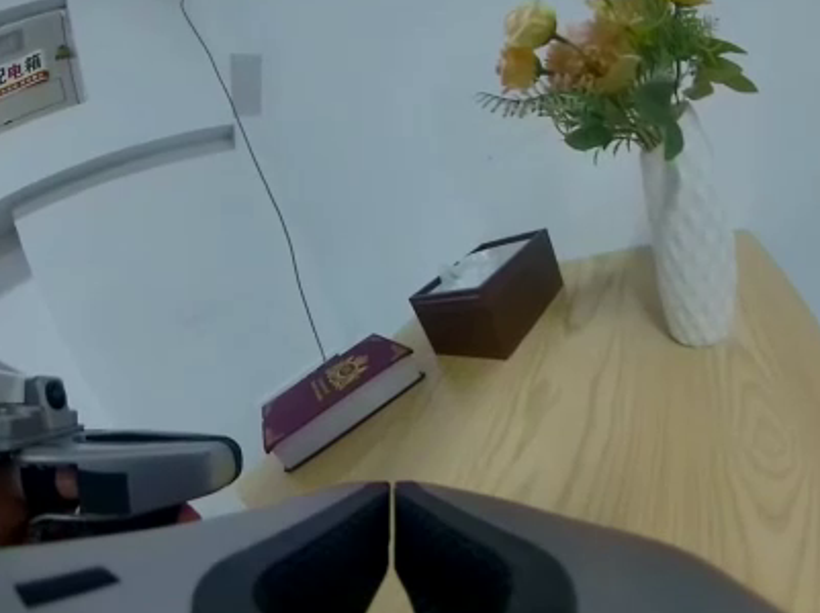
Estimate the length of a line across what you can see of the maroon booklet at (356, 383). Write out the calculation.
Real size ≈ 21.6 cm
Opposite edges: (265, 445), (407, 349)
Size in pixels = sqrt((407 - 265)^2 + (445 - 349)^2) = 171 px
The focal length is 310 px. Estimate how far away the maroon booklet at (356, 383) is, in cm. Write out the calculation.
Distance from the camera = focal length * real size / size in pixels = 310 * 21.6 / 171 = 39.2 cm
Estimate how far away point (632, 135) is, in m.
0.16
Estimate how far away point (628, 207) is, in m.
0.40
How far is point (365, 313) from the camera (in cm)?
100.6
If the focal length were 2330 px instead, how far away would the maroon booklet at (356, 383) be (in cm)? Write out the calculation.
Distance from the camera = focal length * real size / size in pixels = 2330 * 21.6 / 171 = 294.3 cm
